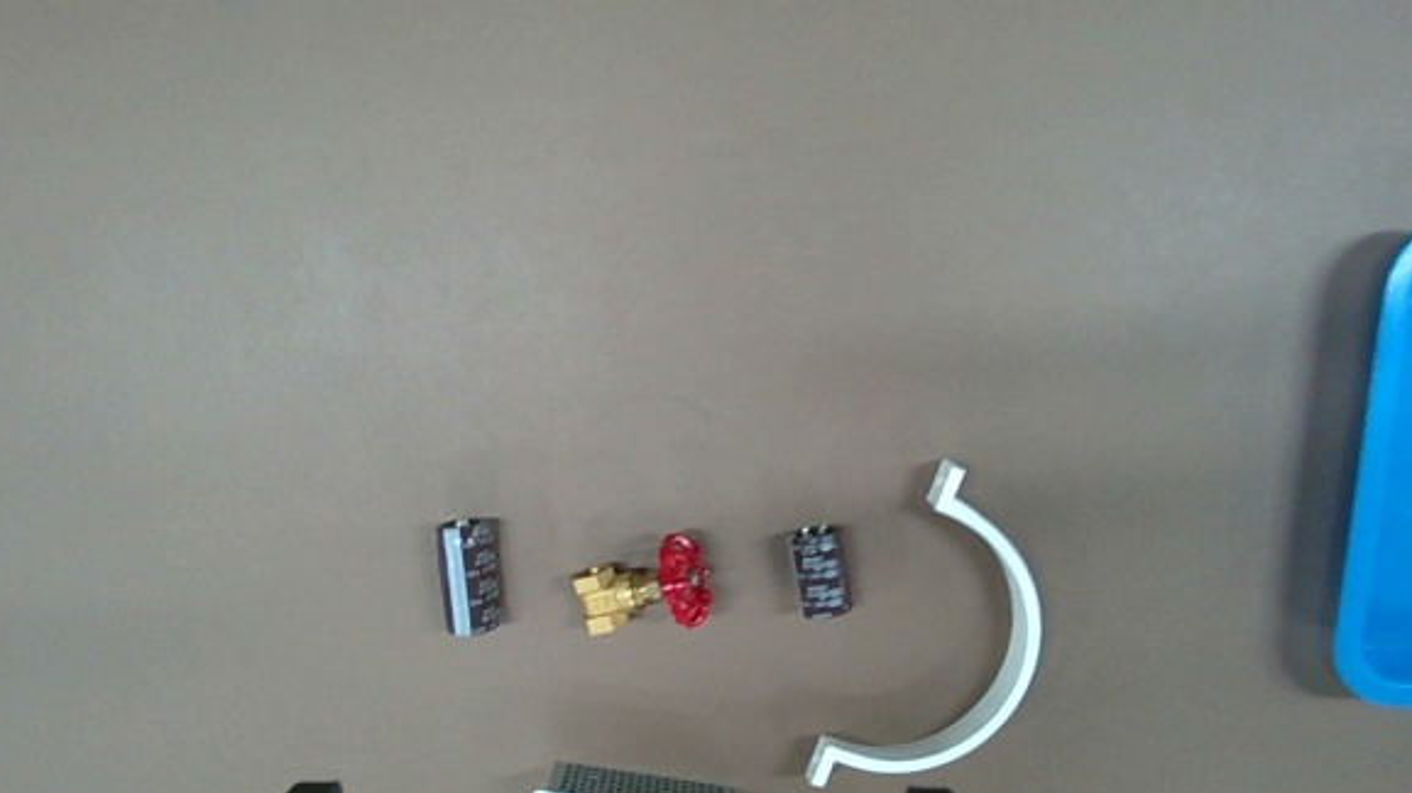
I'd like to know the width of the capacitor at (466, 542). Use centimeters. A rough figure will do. 3
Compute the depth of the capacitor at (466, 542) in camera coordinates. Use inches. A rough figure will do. 20
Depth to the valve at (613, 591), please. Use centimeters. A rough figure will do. 52
